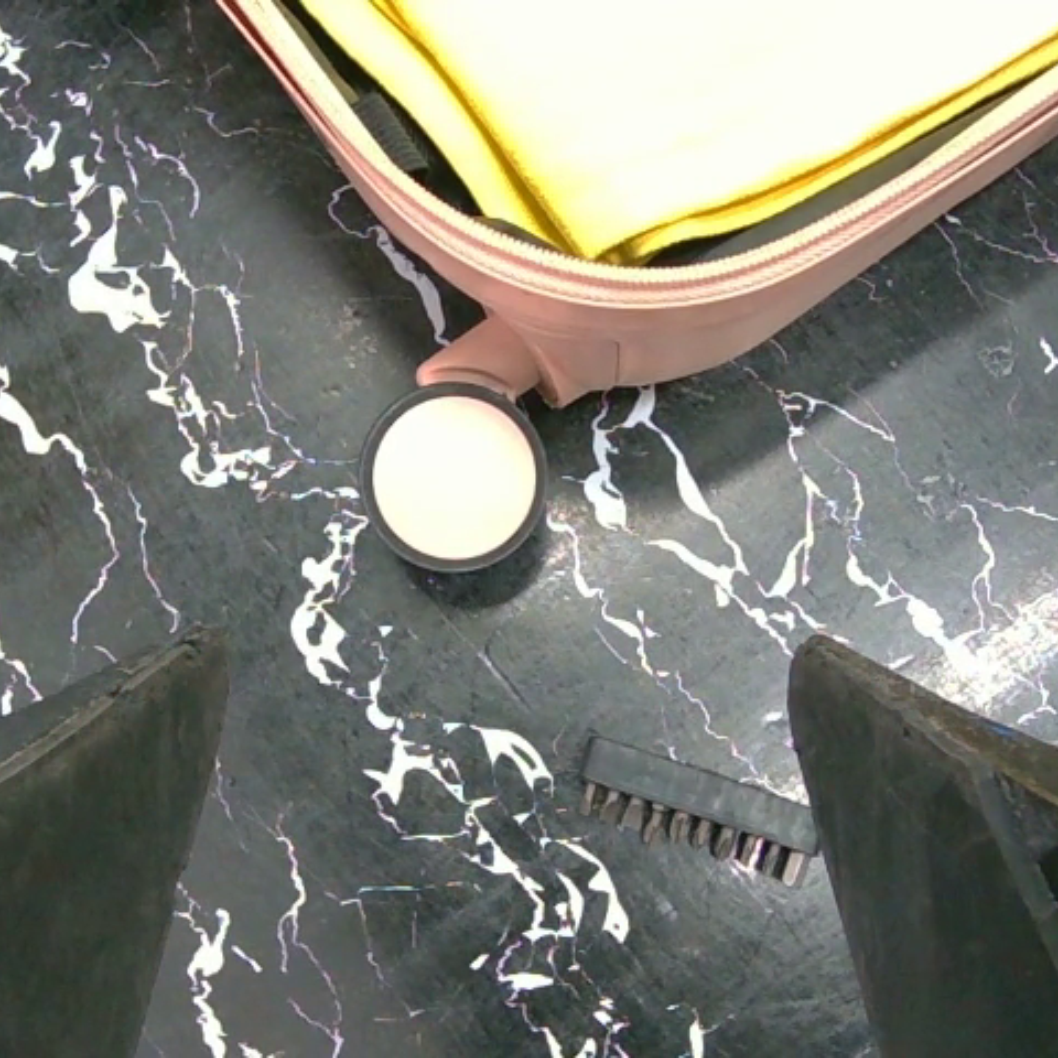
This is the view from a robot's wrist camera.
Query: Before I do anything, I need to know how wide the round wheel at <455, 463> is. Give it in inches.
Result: 2.0 in.
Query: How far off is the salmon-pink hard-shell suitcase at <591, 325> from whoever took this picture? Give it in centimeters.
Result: 22.7 cm.
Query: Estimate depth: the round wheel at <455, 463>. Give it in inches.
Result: 10.7 in.
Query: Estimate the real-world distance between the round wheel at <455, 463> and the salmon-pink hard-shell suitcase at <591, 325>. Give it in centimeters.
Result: 6.4 cm.
